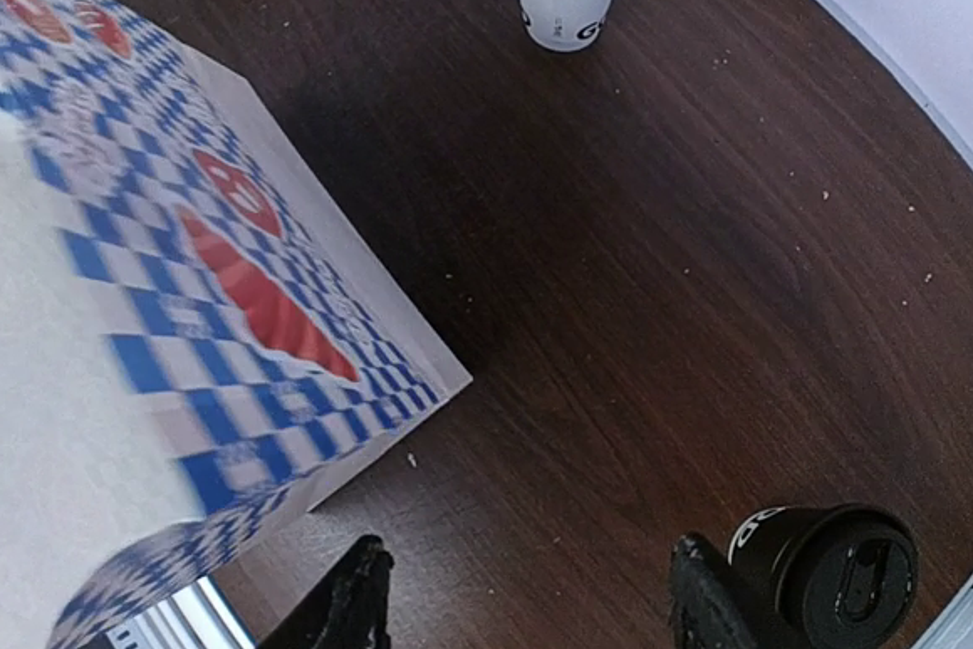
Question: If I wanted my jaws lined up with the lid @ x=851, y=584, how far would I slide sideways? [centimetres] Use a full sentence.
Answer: The off-center distance of the lid @ x=851, y=584 from the gripper centerline is 15.8 cm right.

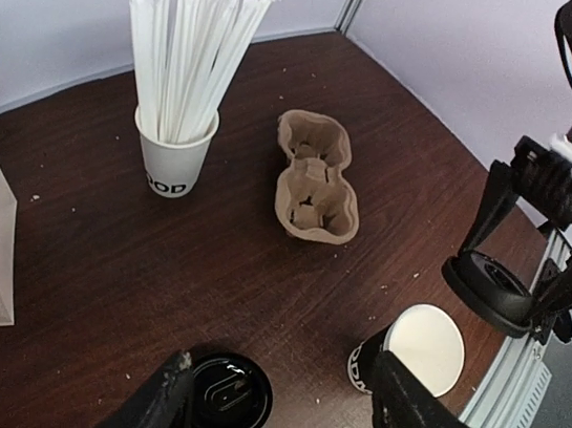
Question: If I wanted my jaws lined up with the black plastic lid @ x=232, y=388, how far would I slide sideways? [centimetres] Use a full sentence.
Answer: The off-center distance of the black plastic lid @ x=232, y=388 from the gripper centerline is 4.9 cm left.

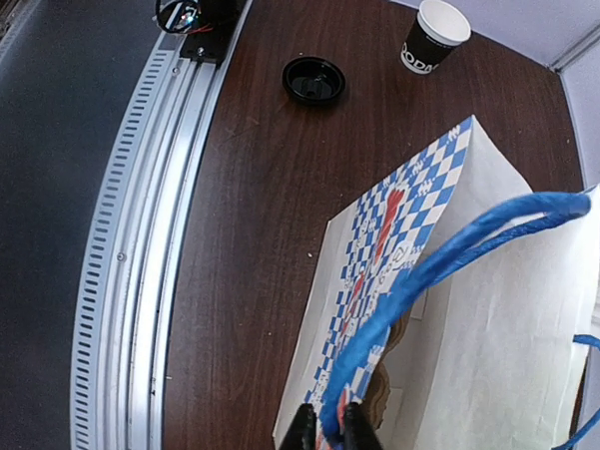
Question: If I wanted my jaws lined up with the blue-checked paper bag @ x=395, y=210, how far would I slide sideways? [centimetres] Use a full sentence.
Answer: The off-center distance of the blue-checked paper bag @ x=395, y=210 from the gripper centerline is 4.1 cm right.

